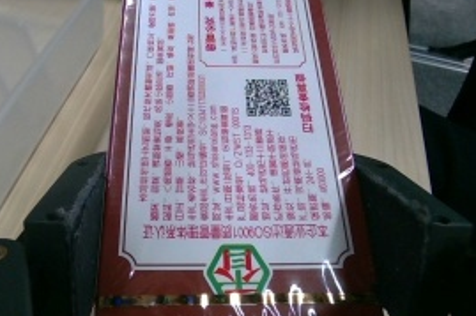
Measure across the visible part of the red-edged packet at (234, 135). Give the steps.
Physical size ~ 5.8 cm
Edges: (112, 135), (347, 135)
Size in the image = 347 - 112 = 235 px
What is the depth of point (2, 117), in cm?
15.7
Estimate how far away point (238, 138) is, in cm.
9.4
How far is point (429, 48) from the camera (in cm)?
121.1
